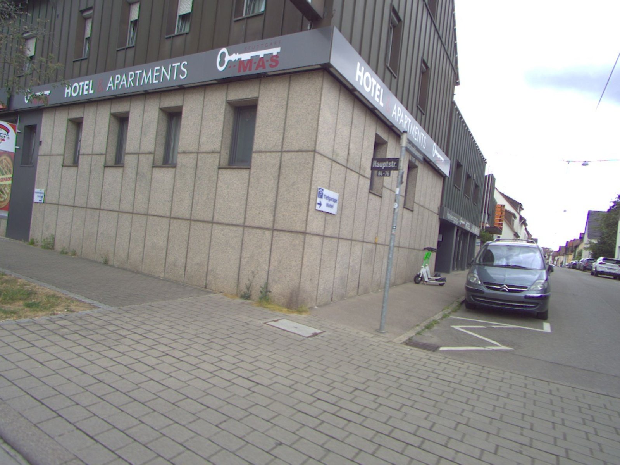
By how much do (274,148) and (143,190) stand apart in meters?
3.92

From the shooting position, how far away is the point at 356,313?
725 cm

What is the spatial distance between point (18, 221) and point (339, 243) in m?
11.3

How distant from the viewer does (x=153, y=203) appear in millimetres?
9046

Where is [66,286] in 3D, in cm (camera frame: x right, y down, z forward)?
(-435, 94, 684)

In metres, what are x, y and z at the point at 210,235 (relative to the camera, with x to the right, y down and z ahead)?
(-2.09, 0.07, 8.02)

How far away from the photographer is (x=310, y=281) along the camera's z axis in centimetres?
701

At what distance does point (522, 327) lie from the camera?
7.80m

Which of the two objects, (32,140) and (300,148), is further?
(32,140)

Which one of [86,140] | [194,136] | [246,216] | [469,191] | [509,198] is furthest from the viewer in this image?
[509,198]

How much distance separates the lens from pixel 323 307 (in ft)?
24.1

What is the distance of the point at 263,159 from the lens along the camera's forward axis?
7400mm

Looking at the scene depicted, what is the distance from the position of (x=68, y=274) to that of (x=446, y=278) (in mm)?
13014

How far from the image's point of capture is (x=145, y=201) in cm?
918

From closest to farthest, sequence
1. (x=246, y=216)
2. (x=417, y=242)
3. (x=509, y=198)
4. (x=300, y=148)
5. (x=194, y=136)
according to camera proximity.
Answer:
1. (x=300, y=148)
2. (x=246, y=216)
3. (x=194, y=136)
4. (x=417, y=242)
5. (x=509, y=198)

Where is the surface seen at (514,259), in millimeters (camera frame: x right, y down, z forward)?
(6064, 785, 11298)

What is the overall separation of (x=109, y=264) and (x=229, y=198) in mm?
4320

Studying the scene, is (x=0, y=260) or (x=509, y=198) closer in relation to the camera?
(x=0, y=260)

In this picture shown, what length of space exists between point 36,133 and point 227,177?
9496mm

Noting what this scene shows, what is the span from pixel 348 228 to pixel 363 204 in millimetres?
854

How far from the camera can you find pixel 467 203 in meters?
19.4

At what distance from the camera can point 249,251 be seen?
7.43 m

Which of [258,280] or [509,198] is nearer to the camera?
[258,280]
